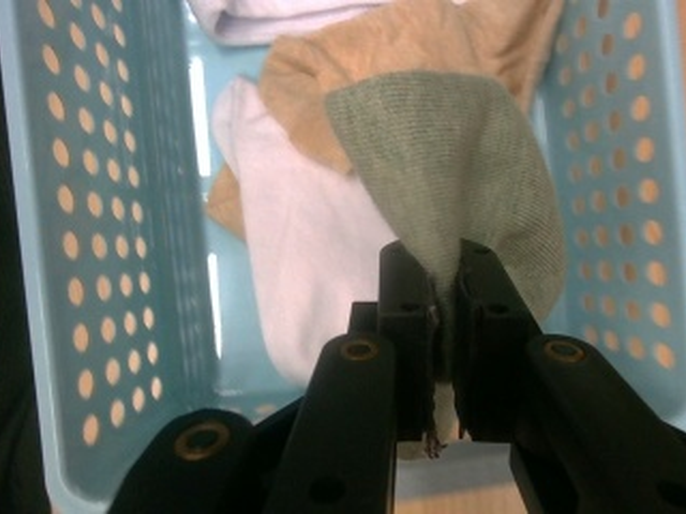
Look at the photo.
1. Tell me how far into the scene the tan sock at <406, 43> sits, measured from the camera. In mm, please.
Roughly 204 millimeters.
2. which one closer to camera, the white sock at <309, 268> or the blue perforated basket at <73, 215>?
The blue perforated basket.
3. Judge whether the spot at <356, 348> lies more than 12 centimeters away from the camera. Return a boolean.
False
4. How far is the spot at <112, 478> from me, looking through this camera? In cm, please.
Roughly 15.7 centimeters.
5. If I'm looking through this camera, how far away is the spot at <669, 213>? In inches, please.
Roughly 5.9 inches.
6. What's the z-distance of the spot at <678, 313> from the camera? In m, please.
Roughly 0.150 meters.
